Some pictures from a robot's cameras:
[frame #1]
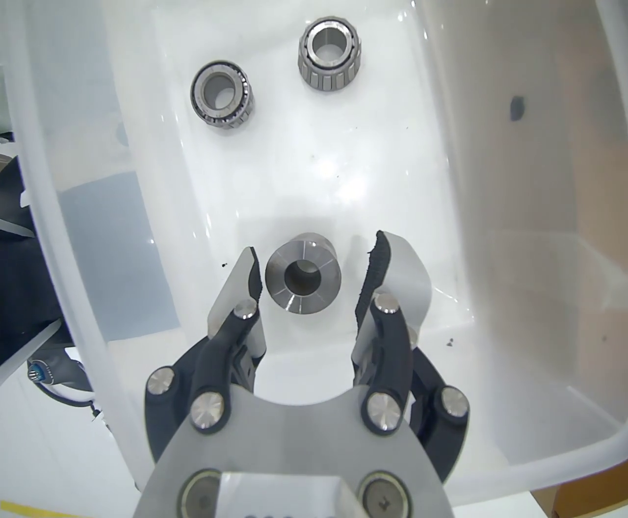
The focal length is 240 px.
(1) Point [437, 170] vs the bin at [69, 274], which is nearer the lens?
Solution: the bin at [69, 274]
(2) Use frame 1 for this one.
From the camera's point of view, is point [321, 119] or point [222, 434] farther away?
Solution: point [321, 119]
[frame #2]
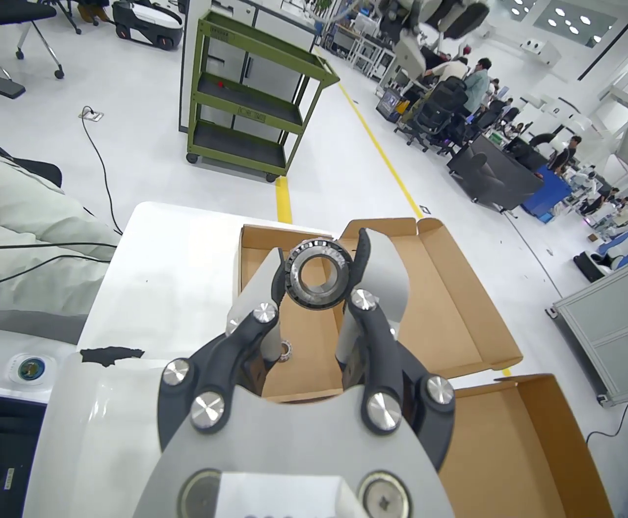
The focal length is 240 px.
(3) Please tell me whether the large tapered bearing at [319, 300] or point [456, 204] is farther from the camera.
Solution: point [456, 204]
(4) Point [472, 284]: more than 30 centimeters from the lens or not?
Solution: yes
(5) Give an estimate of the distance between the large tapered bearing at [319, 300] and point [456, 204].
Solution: 317.0 centimeters
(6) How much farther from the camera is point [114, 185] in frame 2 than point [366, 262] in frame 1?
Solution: 100.8 centimeters
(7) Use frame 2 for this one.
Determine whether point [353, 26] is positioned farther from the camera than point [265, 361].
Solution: yes
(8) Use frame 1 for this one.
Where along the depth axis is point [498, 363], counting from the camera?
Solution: 14.3 centimeters
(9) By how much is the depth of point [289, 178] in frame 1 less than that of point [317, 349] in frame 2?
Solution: 28.0 centimeters
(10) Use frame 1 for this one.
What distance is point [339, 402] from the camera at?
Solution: 5.9 centimeters
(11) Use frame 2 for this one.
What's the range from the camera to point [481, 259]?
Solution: 218.9 centimeters
